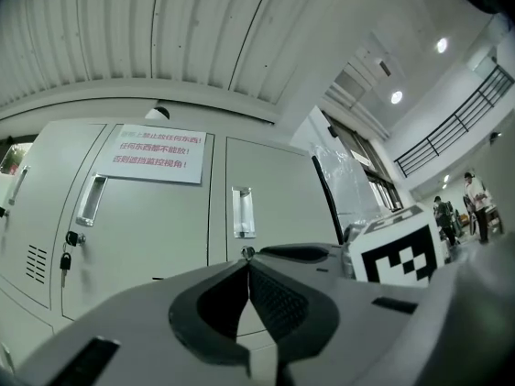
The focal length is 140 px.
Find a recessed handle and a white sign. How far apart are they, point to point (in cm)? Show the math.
Recessed handle: at (242, 210), depth ≈ 27.3 cm
White sign: at (152, 153), depth ≈ 25.9 cm
Difference across the image ≈ 22.7 cm
Depth difference = 27.3 − 25.9 = 1.4 cm
Total distance = √(difference across the image² + depth difference²) = √(22.7² + 1.4²) = 22.7 cm
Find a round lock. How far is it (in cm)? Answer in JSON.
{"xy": [246, 251], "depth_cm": 23.1}
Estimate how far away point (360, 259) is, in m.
0.073
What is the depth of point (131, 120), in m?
0.277
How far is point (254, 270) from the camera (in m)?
0.096
